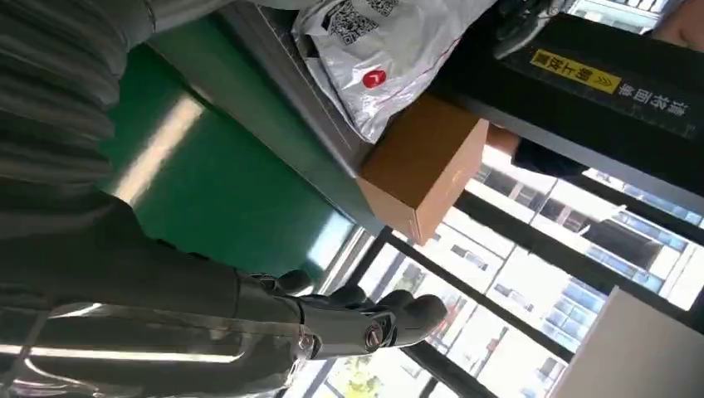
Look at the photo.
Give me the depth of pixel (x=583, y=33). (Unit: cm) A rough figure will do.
About 40 cm.
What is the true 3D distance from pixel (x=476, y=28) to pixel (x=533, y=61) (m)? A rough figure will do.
About 0.08 m.
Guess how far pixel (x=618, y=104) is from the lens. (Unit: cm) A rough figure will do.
About 38 cm.
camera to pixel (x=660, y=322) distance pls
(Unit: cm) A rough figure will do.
About 184 cm.
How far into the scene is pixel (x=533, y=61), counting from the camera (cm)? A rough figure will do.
About 41 cm.
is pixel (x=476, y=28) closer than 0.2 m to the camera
No.
